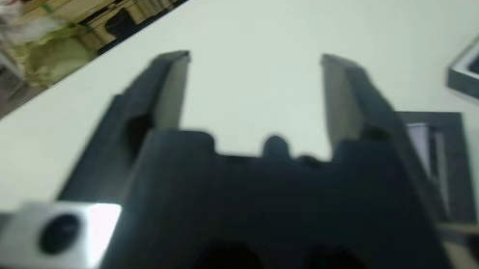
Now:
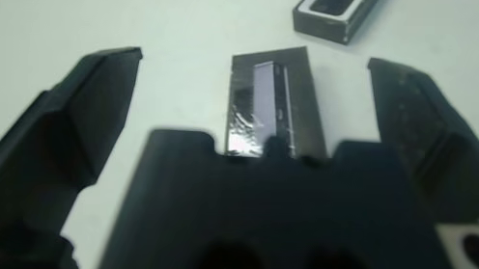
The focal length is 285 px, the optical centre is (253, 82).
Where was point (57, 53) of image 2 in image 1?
[228, 81]
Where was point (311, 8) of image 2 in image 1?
[468, 68]
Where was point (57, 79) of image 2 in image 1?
[230, 104]
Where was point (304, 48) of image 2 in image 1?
[459, 114]
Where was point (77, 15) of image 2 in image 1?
[240, 49]
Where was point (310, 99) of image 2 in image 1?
[465, 169]
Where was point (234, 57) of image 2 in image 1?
hidden
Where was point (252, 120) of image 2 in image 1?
hidden
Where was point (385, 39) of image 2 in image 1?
out of view
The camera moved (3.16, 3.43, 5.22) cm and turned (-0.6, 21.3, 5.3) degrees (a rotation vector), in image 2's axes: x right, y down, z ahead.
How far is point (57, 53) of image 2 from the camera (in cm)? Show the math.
Match in image 1: (228, 81)
Lens distortion: small
Without the rotation = (228, 81) rotated by (0.6, -21.3, -5.3) degrees = (112, 86)
Disparity in x = 112 − 57 = 55 px
Pixels from centre = 112 − 253 = -141 px
Depth = (focal length × move right − pixels from centre × move ahead) ÷ disparity = (285 × 3.16 − (-141) × 5.22) ÷ 55 = (900.6 − (-736.02)) ÷ 55 = 1636.62 ÷ 55 = 29.8 cm
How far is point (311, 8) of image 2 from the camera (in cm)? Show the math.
Match in image 1: (468, 68)
Lens distortion: small
Without the rotation = (468, 68) rotated by (0.6, -21.3, -5.3) degrees = (332, 56)
Disparity in y = 56 − 8 = 48 px
Pixels from centre = 56 − 82 = -26 px
Depth = (focal length × move down − pixels from centre × move ahead) ÷ disparity = (285 × 3.43 − (-26) × 5.22) ÷ 48 = (977.55 − (-135.72)) ÷ 48 = 1113.27 ÷ 48 = 23.2 cm
